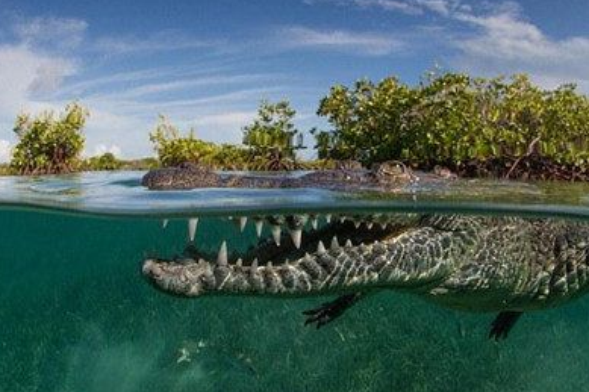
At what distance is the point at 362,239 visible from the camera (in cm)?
607

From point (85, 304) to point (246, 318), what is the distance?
3981 mm

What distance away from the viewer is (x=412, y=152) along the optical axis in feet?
42.2

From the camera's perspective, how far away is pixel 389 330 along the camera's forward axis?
1457 cm

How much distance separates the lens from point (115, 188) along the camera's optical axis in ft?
40.6

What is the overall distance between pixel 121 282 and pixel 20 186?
4.66 metres

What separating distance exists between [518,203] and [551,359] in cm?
550

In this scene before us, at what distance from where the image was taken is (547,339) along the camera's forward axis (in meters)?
15.9

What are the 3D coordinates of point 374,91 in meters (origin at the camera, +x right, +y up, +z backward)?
(1.36, 1.76, -12.91)

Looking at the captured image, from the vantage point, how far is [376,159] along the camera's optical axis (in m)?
13.1

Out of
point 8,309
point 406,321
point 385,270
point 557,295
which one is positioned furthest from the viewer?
point 8,309

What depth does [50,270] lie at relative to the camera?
104ft

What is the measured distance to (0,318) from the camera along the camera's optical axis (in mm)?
18463

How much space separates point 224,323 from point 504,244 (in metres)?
9.76

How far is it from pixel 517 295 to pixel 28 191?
955cm

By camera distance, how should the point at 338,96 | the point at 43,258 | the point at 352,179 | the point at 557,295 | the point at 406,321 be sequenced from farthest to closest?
the point at 43,258, the point at 406,321, the point at 338,96, the point at 352,179, the point at 557,295

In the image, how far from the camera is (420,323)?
1540 cm

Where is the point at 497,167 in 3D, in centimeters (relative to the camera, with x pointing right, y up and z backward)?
(345, 49, -1288)

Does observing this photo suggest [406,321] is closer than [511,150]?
No

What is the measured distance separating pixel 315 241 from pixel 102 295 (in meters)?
12.3

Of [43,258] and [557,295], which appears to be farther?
[43,258]

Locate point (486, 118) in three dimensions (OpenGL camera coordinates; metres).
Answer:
(3.26, 1.31, -12.88)

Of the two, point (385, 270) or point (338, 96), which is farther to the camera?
point (338, 96)
